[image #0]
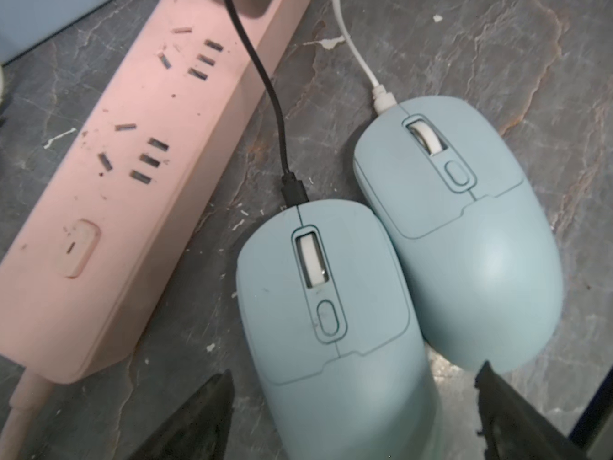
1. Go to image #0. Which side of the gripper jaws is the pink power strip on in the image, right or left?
Left
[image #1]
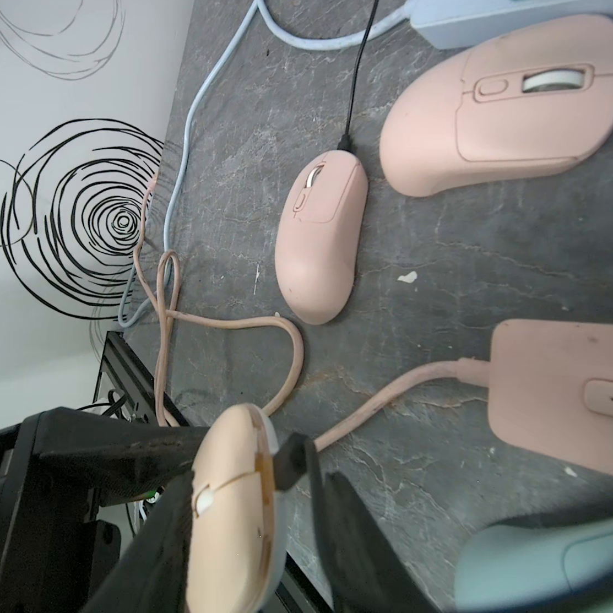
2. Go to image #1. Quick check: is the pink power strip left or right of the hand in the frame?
Right
